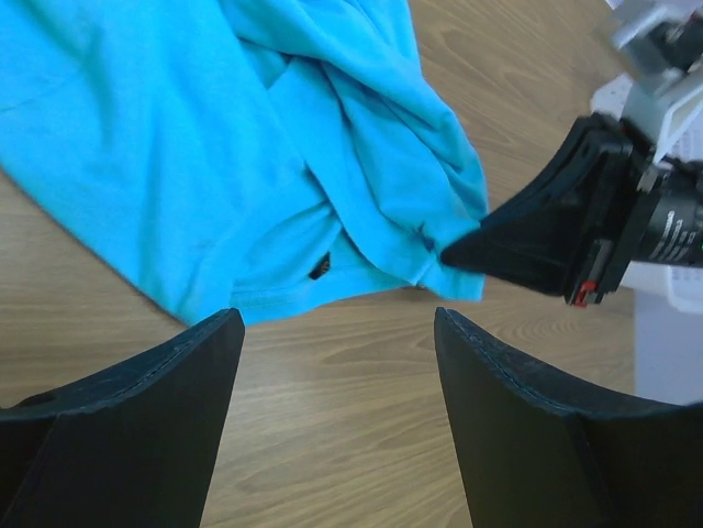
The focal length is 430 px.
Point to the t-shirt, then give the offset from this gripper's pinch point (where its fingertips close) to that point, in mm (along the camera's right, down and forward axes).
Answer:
(221, 143), offset (-70, -88, 94)

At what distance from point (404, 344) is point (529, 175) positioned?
0.28 m

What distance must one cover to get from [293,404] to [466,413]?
18.7 cm

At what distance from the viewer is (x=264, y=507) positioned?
10.35 inches

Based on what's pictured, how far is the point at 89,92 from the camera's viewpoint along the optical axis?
20.4 cm

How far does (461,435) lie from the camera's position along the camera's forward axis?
117 mm

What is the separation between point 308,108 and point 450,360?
207mm

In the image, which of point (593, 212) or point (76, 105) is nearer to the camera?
point (76, 105)

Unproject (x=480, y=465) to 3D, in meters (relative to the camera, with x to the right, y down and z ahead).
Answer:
(0.029, 0.046, 0.100)

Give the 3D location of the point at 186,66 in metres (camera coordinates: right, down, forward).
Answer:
(-0.092, -0.111, 0.232)

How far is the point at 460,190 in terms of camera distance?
1.074ft

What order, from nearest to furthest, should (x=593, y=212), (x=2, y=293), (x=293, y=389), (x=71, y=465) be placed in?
(x=71, y=465)
(x=2, y=293)
(x=593, y=212)
(x=293, y=389)

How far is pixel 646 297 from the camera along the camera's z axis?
0.78m

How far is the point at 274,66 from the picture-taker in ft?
0.88

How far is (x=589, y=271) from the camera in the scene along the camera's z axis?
248 mm

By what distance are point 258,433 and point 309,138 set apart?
18.8 cm

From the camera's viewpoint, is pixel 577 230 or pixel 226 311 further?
pixel 577 230

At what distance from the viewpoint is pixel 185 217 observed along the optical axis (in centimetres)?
23.2
